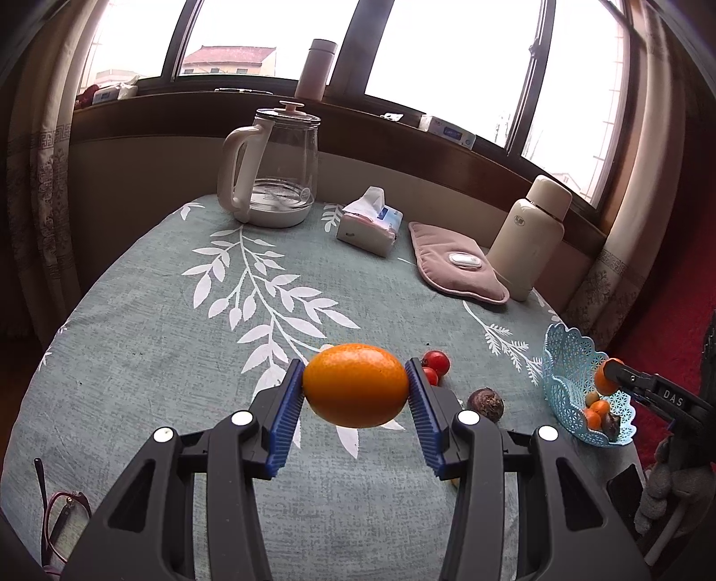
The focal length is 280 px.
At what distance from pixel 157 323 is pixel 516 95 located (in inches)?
40.87

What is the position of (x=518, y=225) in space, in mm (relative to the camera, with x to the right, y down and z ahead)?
(306, -130, 441)

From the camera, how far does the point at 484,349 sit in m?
0.33

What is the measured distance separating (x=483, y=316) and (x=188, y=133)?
28.82 inches

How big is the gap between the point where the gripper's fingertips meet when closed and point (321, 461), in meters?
0.10

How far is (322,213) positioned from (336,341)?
1.075ft

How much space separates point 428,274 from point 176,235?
1.234 feet

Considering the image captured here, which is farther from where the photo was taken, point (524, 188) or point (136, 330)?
point (524, 188)

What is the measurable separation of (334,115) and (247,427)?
0.62 metres

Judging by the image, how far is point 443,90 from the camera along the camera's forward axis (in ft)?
1.99

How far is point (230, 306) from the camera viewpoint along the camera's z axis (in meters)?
0.26

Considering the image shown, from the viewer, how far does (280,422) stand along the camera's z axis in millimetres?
79

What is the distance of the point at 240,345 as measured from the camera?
23.5 cm

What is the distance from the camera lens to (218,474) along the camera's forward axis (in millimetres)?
51

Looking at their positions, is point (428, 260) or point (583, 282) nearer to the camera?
point (428, 260)

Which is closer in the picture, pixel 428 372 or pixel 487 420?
pixel 487 420

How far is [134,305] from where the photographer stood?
0.699 ft

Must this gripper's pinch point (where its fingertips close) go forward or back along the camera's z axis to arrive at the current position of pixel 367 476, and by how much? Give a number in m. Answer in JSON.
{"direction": "forward", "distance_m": 0.039}

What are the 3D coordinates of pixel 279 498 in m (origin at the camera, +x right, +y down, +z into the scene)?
(-0.049, 0.133, 0.139)

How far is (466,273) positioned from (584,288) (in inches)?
32.31

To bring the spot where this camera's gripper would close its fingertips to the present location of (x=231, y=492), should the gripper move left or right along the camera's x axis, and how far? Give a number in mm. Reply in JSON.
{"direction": "left", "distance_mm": 28}

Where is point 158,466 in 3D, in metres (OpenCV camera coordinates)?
(-0.053, 0.047, 0.049)

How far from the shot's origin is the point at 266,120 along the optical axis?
334 millimetres

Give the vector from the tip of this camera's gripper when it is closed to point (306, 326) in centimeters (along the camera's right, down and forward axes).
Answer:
(-5.0, -0.3, 15.0)

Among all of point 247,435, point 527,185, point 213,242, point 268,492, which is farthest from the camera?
point 527,185

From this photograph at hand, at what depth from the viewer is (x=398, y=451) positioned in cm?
19.5

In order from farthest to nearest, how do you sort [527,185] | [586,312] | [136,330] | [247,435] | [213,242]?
[586,312]
[527,185]
[213,242]
[136,330]
[247,435]
